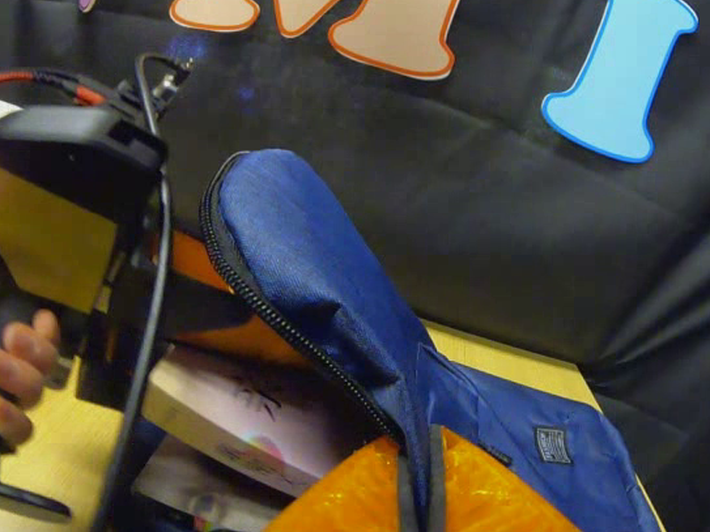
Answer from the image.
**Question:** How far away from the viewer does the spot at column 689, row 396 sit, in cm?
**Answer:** It's roughly 59.4 cm from the lens.

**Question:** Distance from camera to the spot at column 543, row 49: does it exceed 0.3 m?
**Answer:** yes

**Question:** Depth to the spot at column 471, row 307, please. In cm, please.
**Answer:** Roughly 57.6 cm from the viewpoint.

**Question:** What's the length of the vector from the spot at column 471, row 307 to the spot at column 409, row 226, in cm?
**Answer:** Around 16.2 cm.

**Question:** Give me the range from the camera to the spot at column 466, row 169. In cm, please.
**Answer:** Estimated at 48.8 cm.

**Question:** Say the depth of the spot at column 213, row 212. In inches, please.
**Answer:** Close to 5.0 in.

